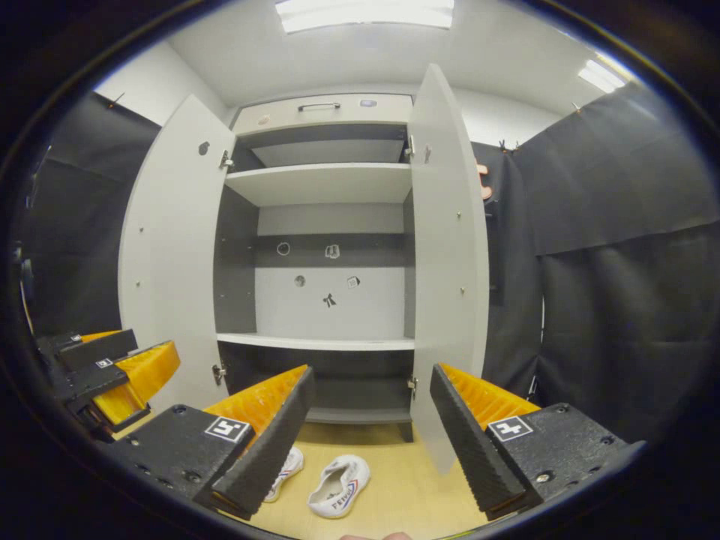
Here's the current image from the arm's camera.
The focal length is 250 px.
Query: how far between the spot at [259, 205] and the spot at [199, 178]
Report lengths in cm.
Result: Estimated: 35 centimetres.
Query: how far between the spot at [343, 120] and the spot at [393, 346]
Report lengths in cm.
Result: Estimated: 66 centimetres.
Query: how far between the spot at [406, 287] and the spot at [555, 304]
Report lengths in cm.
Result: Estimated: 80 centimetres.
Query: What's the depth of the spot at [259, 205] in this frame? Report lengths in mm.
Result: That's 770 millimetres.
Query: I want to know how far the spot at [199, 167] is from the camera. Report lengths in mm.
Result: Its depth is about 408 millimetres.
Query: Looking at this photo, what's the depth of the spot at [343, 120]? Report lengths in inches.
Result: About 21 inches.
